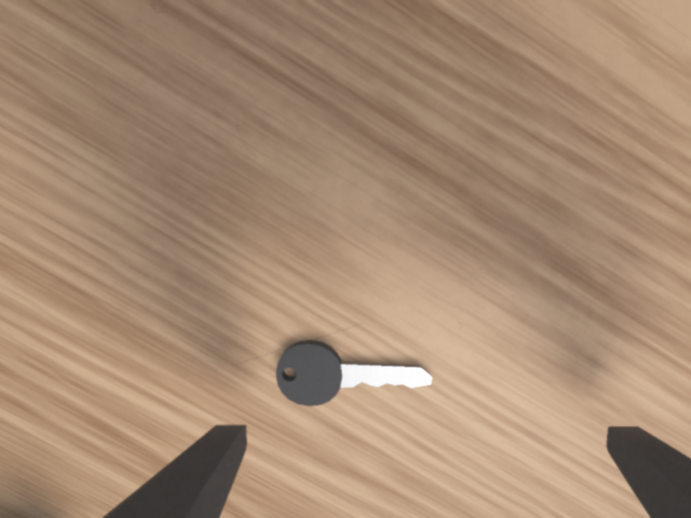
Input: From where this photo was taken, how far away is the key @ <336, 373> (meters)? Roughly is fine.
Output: 0.14 meters.
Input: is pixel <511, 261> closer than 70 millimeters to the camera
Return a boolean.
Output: False
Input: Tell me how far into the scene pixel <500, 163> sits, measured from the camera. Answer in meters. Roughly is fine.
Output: 0.13 meters.
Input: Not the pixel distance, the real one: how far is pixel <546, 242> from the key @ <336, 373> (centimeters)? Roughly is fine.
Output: 7 centimeters.
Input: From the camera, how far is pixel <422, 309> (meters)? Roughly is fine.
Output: 0.14 meters.
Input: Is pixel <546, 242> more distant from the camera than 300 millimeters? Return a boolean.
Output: False
